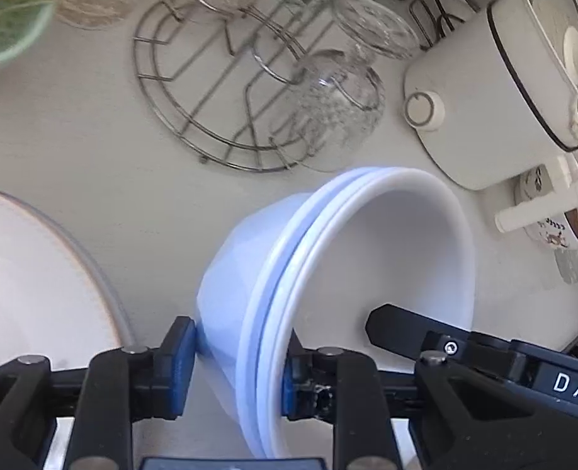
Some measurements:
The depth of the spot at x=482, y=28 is 39.5 cm.
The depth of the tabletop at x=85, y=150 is 27.1 cm.
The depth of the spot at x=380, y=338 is 20.7 cm.
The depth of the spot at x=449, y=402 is 8.2 cm.
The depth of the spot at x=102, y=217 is 26.7 cm.
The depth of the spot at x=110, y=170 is 27.8 cm.
